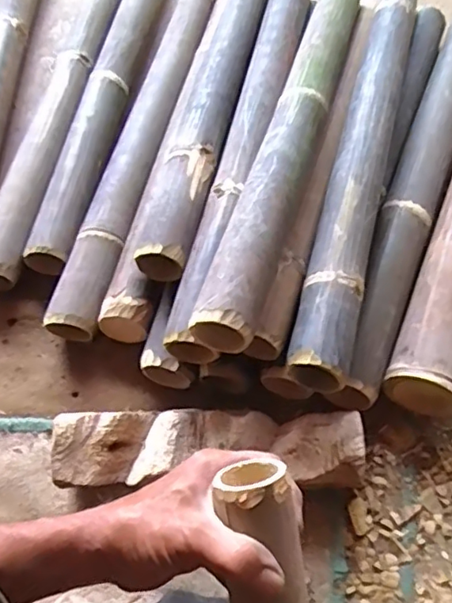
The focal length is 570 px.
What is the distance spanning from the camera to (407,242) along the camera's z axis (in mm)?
654

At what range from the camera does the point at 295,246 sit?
2.002 feet

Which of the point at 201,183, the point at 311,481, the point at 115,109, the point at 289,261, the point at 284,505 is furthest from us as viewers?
the point at 115,109

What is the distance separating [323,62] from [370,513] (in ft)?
1.742

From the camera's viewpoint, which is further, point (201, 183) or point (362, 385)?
point (201, 183)

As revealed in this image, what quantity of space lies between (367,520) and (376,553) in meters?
0.029

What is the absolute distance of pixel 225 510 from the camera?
379mm

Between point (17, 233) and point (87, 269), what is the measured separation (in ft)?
0.364

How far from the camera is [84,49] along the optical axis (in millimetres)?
854

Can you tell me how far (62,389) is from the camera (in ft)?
2.140

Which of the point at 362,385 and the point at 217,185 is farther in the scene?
the point at 217,185

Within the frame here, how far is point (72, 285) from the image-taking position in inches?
25.79

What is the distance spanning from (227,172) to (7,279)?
0.958 ft

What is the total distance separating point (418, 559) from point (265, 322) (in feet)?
0.863

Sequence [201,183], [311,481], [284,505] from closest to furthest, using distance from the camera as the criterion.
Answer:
[284,505]
[311,481]
[201,183]

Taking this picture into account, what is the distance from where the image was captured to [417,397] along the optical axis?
57.5cm

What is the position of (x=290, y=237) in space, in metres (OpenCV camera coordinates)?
(0.069, -0.069, 0.608)

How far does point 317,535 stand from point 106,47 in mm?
750

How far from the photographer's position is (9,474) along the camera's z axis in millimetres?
606

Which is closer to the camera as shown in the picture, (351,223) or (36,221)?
(351,223)

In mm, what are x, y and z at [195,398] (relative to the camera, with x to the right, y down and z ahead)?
(-34, 108, 640)

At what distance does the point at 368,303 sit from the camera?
24.32 inches

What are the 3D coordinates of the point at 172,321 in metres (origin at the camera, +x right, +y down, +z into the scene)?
(-0.053, 0.019, 0.567)
